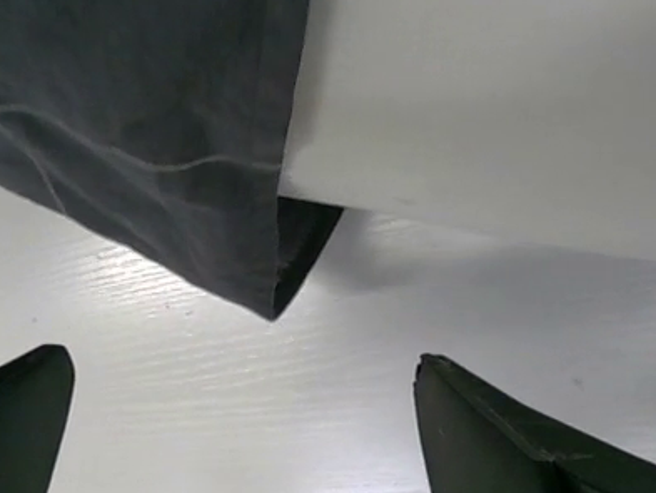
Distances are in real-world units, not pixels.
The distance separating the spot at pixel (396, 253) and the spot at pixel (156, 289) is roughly 12.1 cm.
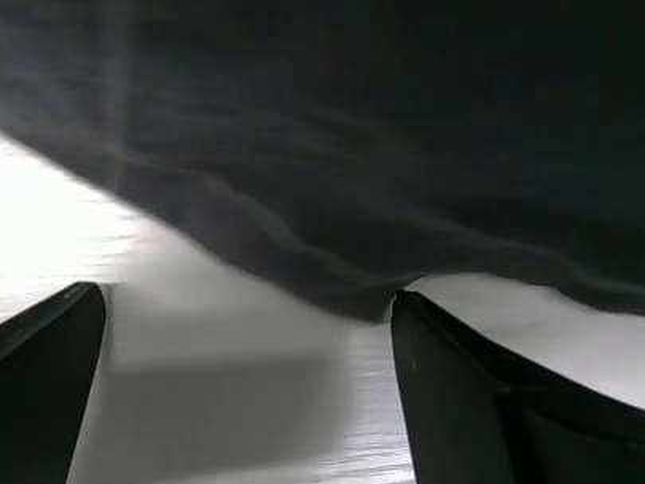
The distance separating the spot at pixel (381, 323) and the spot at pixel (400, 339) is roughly 2.5 cm.
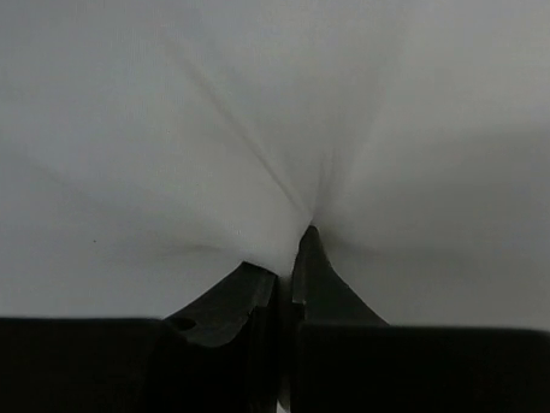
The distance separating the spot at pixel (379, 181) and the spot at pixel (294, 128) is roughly 3.6 cm.
